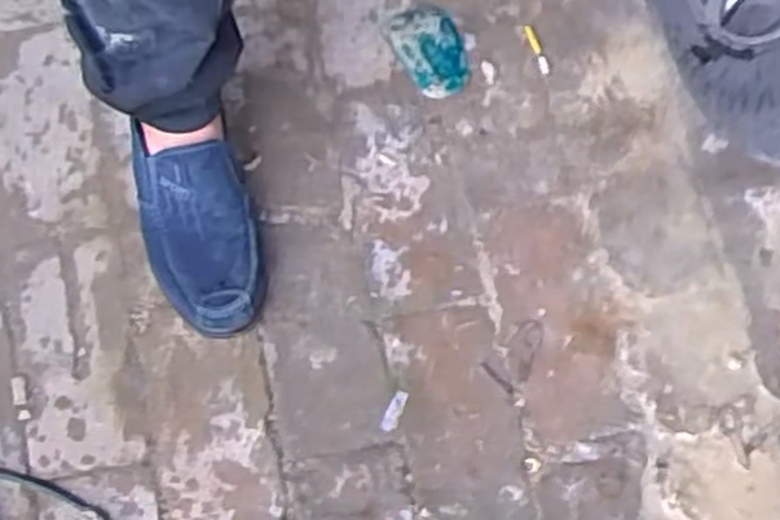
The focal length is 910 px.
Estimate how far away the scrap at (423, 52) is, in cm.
94.2
